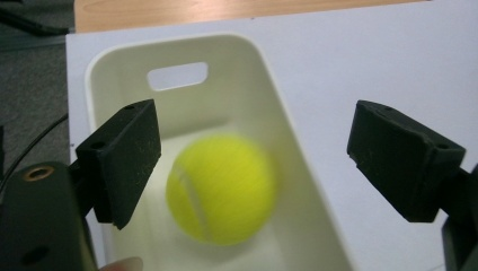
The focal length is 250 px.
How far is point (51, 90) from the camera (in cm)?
92.4
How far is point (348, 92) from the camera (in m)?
0.264
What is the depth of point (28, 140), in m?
0.840
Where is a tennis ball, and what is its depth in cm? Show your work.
Location: (221, 186)
Edge pixels: (221, 134), (221, 244)
Apparent size = 244 - 134 = 110 px
Real size ≈ 6.5 cm
Depth = focal length * real size / apparent size = 250 * 6.5 / 110 = 14.8 cm
